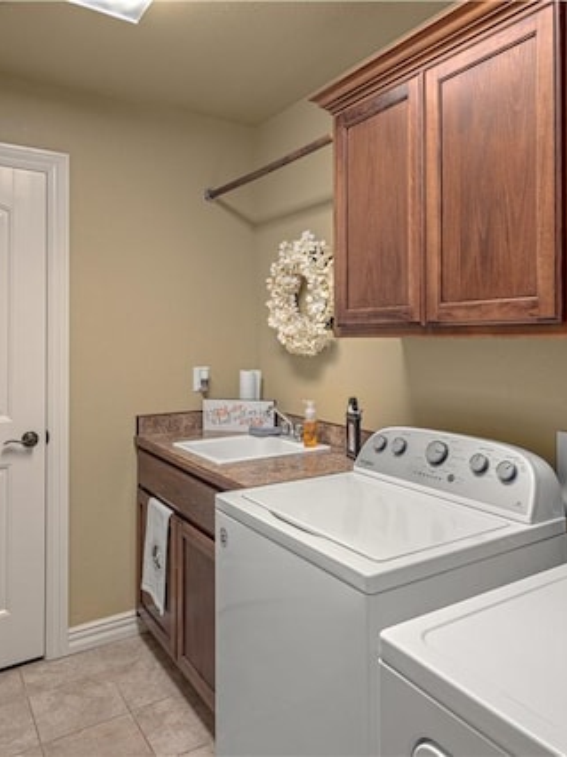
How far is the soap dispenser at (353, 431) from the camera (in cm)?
215.0
